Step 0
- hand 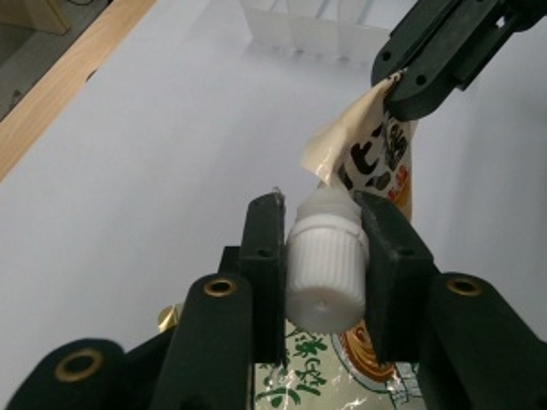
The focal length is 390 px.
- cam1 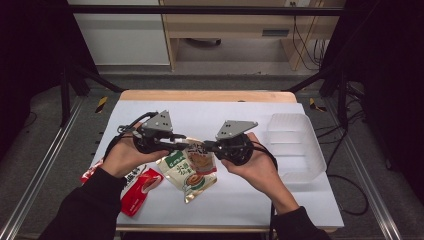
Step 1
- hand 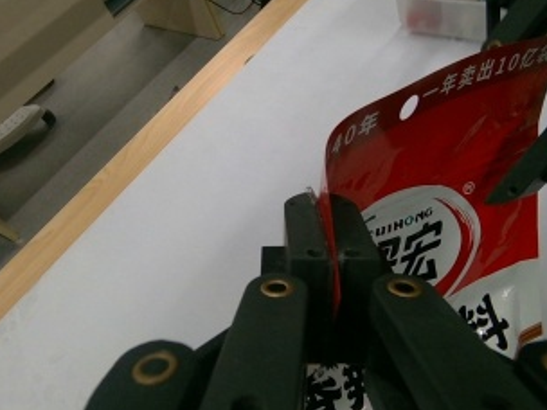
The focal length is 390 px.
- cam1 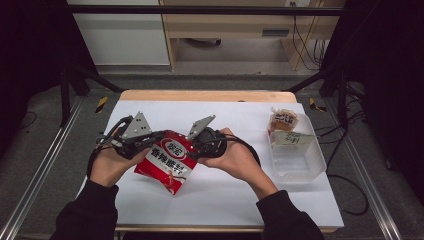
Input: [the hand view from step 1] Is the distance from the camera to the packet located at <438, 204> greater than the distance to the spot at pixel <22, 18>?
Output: No.
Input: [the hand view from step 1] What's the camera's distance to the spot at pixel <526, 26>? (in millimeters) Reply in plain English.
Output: The z-distance from the camera to the spot at pixel <526, 26> is 138 millimeters.
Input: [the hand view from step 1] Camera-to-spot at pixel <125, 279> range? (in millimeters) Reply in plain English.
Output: The image puts the spot at pixel <125, 279> at a depth of 370 millimeters.
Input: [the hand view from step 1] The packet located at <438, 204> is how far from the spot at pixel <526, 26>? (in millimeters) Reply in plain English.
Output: The actual distance between the spot at pixel <526, 26> and the packet located at <438, 204> is close to 71 millimeters.
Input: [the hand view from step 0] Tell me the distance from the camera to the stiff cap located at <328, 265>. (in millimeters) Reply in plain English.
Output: From where the picture was taken, the stiff cap located at <328, 265> is about 85 millimeters away.
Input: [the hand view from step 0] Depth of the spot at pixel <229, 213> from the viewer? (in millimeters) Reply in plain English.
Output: Relative to the camera, the spot at pixel <229, 213> sits at a depth of 332 millimeters.
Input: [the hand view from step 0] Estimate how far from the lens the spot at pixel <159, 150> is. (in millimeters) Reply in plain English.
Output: The camera is separated from the spot at pixel <159, 150> by 376 millimeters.
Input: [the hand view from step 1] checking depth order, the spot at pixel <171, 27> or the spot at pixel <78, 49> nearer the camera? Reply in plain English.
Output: Checking the spot at pixel <171, 27> against the spot at pixel <78, 49>, the one with less depth is the spot at pixel <78, 49>.
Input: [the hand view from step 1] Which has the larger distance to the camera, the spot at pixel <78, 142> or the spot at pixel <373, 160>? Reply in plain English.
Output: Comparing the spot at pixel <78, 142> with the spot at pixel <373, 160>, the object at greater depth is the spot at pixel <78, 142>.
